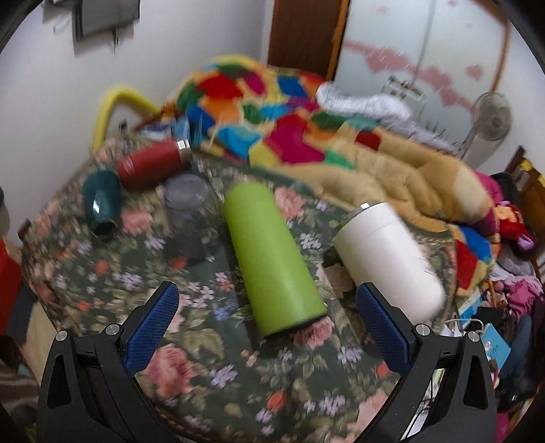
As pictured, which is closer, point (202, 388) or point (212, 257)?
point (202, 388)

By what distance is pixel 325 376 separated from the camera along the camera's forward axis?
0.582 ft

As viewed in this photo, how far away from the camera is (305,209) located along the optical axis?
12.02 inches

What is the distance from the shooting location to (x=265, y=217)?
218 millimetres

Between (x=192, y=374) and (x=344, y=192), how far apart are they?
0.454m

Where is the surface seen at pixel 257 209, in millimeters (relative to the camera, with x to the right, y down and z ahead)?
(-16, -12, 222)

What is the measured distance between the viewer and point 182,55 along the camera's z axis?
1.167 m

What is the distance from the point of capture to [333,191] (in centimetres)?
47.5

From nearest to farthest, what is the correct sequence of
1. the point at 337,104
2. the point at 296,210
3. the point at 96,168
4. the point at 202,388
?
the point at 202,388 < the point at 296,210 < the point at 96,168 < the point at 337,104

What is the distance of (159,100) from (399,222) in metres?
1.686

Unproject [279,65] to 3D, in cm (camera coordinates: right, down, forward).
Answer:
(11.4, -202.1, 222.0)

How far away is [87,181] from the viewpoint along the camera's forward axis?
22.4 centimetres

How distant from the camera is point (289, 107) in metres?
0.704

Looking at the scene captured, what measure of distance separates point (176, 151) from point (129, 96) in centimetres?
119.2

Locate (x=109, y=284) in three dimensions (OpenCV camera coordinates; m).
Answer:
(-0.213, 0.083, 0.210)

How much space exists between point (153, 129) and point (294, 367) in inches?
31.49

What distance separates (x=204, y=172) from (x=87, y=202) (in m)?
0.200

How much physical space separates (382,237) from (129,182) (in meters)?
0.356

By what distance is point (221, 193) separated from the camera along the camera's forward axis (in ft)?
1.025

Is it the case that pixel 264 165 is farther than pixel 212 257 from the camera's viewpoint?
Yes

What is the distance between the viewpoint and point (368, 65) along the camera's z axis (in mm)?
1377

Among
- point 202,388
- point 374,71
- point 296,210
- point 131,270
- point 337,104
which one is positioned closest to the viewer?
point 202,388

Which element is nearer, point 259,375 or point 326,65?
point 259,375
